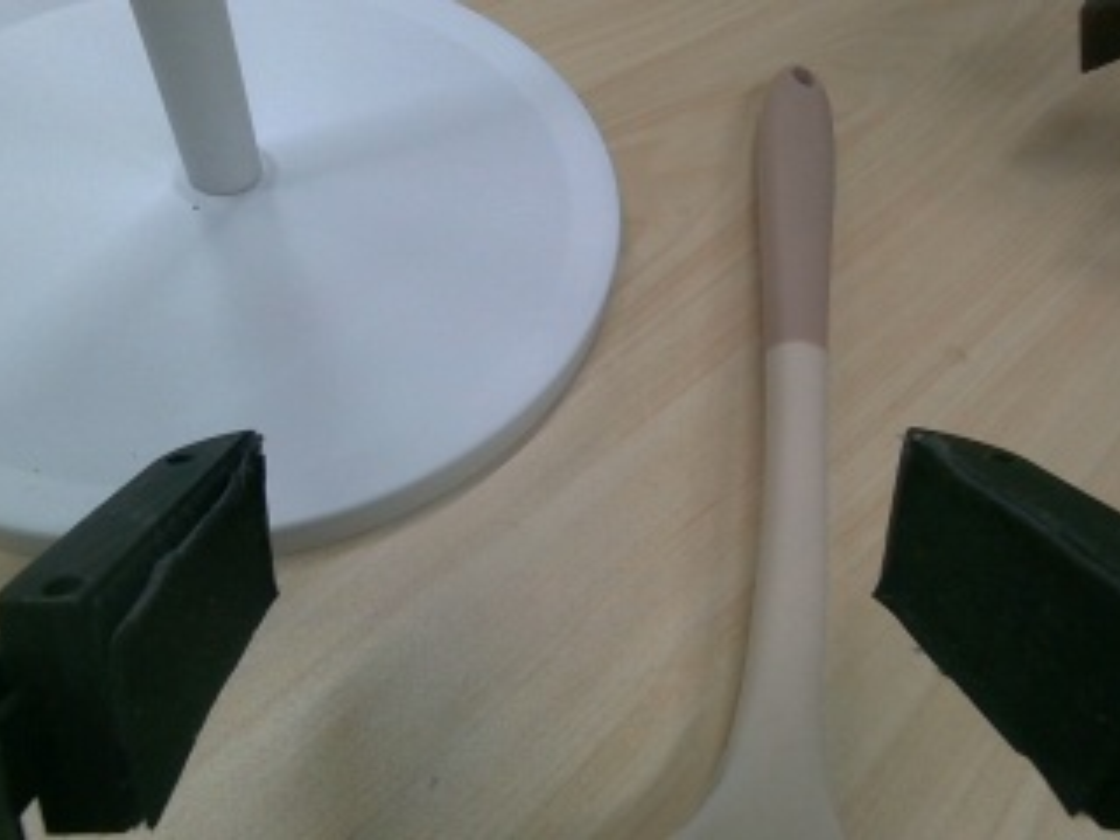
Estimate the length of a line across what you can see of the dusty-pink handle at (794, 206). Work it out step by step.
Real size ~ 2.0 cm
Edges: (757, 206), (831, 206)
Size in the image = 831 - 757 = 74 px
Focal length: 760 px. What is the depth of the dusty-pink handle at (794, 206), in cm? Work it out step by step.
Distance from the camera = focal length * real size / size in the image = 760 * 2.0 / 74 = 20.5 cm
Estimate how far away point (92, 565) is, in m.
0.064
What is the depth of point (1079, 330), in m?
0.210
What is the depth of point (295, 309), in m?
0.172
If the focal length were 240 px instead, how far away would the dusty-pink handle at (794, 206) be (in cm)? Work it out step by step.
Distance from the camera = focal length * real size / size in the image = 240 * 2.0 / 74 = 6.5 cm
